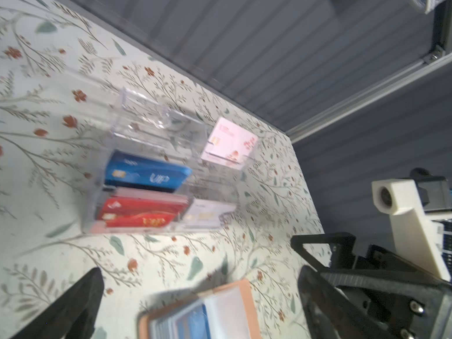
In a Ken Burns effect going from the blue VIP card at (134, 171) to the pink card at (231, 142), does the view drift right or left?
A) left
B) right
B
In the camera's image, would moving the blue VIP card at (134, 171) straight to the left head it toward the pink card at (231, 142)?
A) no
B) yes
A
